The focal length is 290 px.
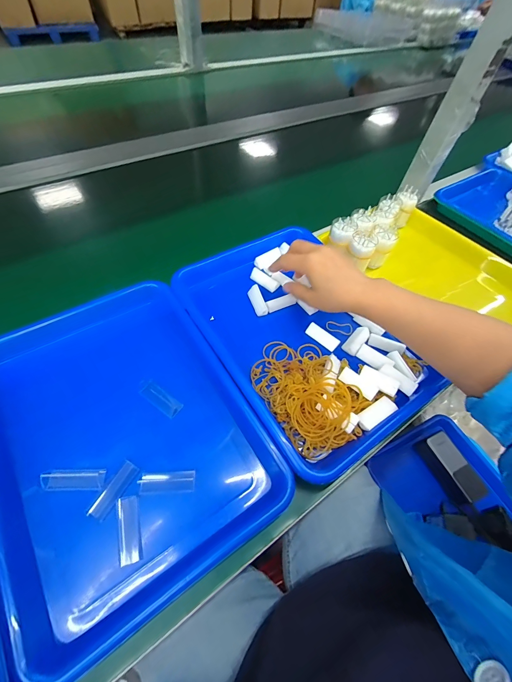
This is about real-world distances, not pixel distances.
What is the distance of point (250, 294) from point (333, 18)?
5.791ft

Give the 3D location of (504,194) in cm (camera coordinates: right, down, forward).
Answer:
(55.0, -32.4, 64.4)

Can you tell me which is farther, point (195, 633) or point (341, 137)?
point (341, 137)

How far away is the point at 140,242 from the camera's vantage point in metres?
0.875

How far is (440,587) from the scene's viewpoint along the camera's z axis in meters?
0.226

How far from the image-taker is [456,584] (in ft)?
0.694

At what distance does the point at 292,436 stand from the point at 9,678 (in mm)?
273

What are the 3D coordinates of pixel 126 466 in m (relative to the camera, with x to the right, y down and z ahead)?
(-0.132, 0.128, 0.296)

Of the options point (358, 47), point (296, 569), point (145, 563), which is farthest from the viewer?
point (358, 47)

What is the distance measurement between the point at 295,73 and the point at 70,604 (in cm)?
209.5

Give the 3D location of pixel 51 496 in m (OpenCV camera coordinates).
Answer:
(-0.196, 0.149, 0.278)

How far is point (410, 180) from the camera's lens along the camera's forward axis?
0.573m

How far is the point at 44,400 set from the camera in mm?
332

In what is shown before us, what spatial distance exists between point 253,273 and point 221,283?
51 millimetres

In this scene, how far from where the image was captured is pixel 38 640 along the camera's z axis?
0.219m

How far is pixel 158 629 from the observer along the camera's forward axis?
240 mm

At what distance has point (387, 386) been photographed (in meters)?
0.343

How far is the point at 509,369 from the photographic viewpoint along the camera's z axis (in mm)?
246

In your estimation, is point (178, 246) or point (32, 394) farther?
point (178, 246)

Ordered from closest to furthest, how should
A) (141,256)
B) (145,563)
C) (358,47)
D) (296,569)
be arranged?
1. (145,563)
2. (296,569)
3. (141,256)
4. (358,47)

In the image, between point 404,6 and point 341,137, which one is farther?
point 341,137

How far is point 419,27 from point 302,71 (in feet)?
1.781

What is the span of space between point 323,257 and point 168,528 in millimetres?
330
